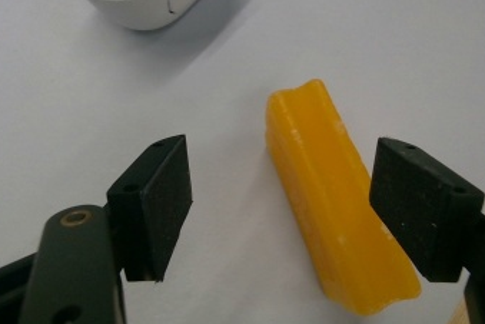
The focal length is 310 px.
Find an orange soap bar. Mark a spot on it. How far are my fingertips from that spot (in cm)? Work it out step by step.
Where the fingertips would meet: at (274, 153), depth ≈ 10.8 cm
Orange soap bar: at (366, 274), depth ≈ 13.7 cm
Forward = object depth - fingertip depth = 13.7 - 10.8 = 2.9 cm
Right of the fingertips ≈ 4.2 cm
Down from the fingertips ≈ 5.2 cm
Straight-line distance = √(forward² + right² + down²) = √(2.9² + 4.2² + 5.2²) = 7.3 cm
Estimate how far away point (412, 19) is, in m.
0.256
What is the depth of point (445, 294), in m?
0.190
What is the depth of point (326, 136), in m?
0.151
